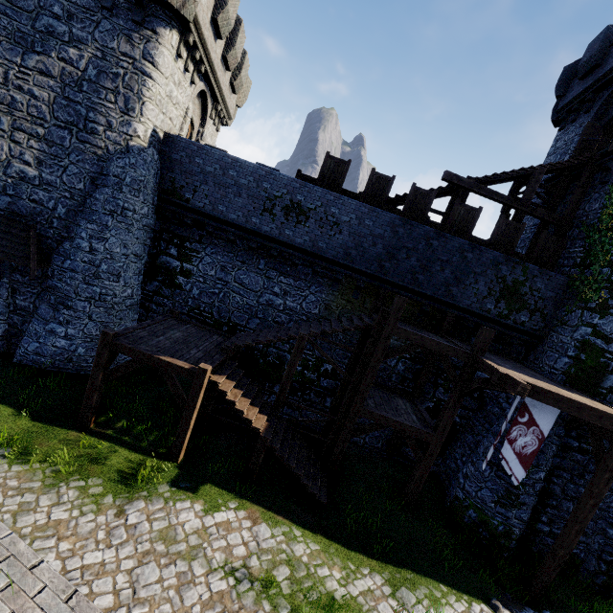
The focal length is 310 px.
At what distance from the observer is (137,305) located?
531 inches

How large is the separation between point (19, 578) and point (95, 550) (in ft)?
19.5

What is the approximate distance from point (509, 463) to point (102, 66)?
18.5 metres

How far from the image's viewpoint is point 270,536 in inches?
315

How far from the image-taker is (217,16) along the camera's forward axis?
12227 millimetres

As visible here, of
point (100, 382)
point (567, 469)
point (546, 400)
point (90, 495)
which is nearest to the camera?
point (90, 495)

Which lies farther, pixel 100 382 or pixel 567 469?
pixel 567 469

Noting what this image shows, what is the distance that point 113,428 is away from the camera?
9.66 metres

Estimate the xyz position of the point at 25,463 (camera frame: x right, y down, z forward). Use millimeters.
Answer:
(-7280, 4056, 7938)

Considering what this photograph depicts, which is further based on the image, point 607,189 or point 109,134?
point 607,189

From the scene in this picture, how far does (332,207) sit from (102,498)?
11.9m

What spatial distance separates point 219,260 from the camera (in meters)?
13.8

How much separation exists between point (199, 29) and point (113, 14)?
9.37 feet

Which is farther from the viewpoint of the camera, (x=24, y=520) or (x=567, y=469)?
(x=567, y=469)

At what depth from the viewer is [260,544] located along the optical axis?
7707mm

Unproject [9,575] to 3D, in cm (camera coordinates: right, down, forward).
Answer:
(-209, 189, 216)

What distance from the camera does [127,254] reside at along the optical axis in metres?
11.8

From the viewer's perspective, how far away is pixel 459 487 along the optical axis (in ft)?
38.0

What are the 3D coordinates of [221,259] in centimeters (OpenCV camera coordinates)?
(-381, -213, 1378)

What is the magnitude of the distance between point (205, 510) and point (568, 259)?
654 inches

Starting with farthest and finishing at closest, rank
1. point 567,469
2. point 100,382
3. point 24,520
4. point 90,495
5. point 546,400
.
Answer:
1. point 567,469
2. point 100,382
3. point 546,400
4. point 90,495
5. point 24,520

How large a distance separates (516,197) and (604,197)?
3.18m

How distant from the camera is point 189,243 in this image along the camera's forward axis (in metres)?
13.8
